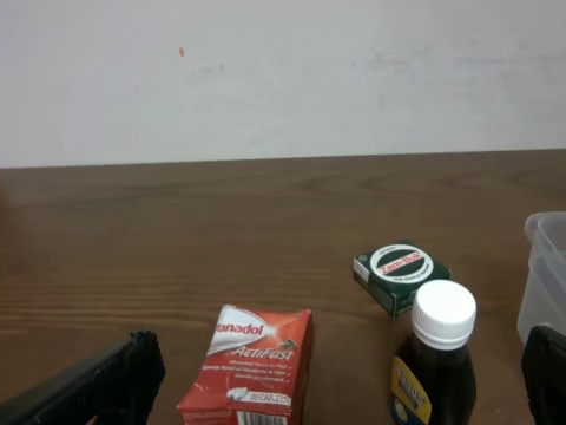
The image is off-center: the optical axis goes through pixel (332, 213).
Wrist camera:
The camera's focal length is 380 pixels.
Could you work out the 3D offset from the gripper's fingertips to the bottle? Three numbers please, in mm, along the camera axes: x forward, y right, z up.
(102, 53, -55)
